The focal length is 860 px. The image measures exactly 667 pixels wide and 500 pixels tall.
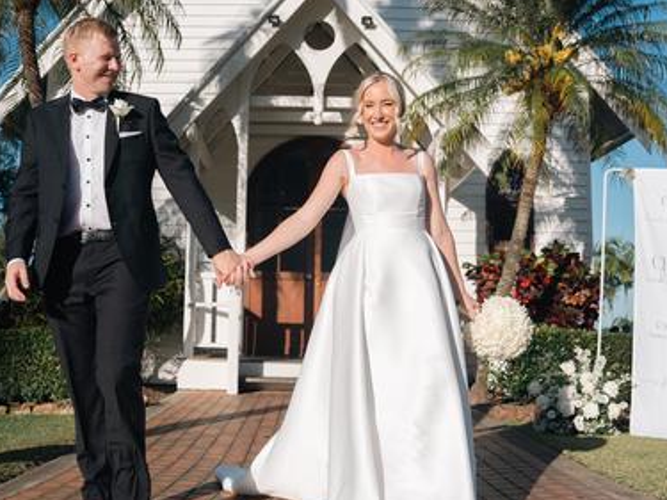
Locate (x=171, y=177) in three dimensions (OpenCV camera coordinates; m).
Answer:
(-0.80, -0.36, 4.17)

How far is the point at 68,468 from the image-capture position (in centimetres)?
605

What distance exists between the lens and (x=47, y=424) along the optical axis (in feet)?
29.7

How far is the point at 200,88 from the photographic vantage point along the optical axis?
1102 cm

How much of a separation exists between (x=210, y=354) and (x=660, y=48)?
8307 mm

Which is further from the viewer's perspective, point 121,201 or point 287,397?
point 287,397

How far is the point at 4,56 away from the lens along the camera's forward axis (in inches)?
535

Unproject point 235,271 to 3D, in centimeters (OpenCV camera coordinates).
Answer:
(-48, 10, 418)

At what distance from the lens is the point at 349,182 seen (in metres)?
4.77

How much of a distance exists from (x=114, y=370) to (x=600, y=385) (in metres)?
6.57

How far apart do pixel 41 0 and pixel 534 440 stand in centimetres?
903

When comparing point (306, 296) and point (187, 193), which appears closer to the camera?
point (187, 193)

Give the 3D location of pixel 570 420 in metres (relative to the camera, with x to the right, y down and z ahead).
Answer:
(2.41, 1.74, 8.91)

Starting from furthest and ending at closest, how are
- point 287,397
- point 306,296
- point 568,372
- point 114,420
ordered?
point 306,296
point 287,397
point 568,372
point 114,420

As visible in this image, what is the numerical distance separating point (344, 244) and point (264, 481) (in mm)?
1497

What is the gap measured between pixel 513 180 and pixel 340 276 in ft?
36.4

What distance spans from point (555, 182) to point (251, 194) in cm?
529

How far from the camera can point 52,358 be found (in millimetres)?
10701

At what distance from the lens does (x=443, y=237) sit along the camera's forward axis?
4.95 meters

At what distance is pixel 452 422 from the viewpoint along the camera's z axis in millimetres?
4340

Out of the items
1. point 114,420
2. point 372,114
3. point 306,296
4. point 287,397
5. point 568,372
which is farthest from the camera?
point 306,296

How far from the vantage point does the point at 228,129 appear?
14.0 meters

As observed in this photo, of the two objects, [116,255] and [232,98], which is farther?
[232,98]
